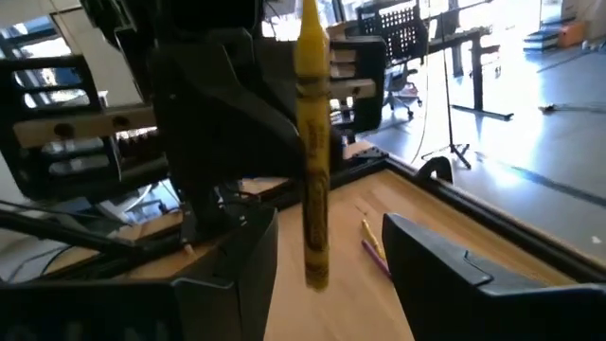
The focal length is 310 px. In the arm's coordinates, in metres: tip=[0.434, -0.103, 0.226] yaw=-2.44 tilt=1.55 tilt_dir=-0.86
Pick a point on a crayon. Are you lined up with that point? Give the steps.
Crayon: pixel (311, 141)
Going straight down, the gripper lands: below the picture
Gap right in the picture ~ -0.002 m
Gap up in the picture ~ -0.012 m, ignoring height (the point only appears above the landing spot because of the viewpoint)
Picture right, in the arm's axes = (cos(yaw), sin(yaw)) = (cos(-2.44), sin(-2.44)) = (-0.764, -0.645)
Picture up, in the arm's axes = (-sin(yaw), cos(yaw)) = (0.645, -0.764)
Move = gap right * picture right + gap up * picture up = -0.002 * (-0.764, -0.645) + (-0.012) * (0.645, -0.764) = (-0.006, 0.010) m
Target = tip + move = (0.434, -0.103) + (-0.006, 0.010) = (0.428, -0.093) m
Distance to move = sqrt((-0.006)**2 + 0.010**2) = 0.012 m
Lined up (within 0.02 m)? 0.012 < 0.02, so yes
